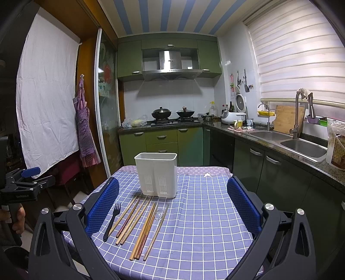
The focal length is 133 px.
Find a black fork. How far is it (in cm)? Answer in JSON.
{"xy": [111, 221], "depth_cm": 33.9}
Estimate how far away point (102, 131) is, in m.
1.369
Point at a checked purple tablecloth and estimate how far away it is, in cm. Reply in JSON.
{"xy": [205, 215], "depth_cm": 35.8}
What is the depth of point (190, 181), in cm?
56.8
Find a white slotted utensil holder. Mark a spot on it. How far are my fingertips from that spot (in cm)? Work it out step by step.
Where the fingertips would meet: pixel (172, 178), depth ≈ 12.9 cm
White slotted utensil holder: pixel (156, 174), depth ≈ 44.4 cm
Forward = object depth - fingertip depth = 44.4 - 12.9 = 31.5 cm
Right of the fingertips ≈ -5.2 cm
Down from the fingertips ≈ 7.3 cm
Distance = √(forward² + right² + down²) = √(31.5² + (-5.2)² + 7.3²) = 32.8 cm
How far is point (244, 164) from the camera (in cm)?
98.9
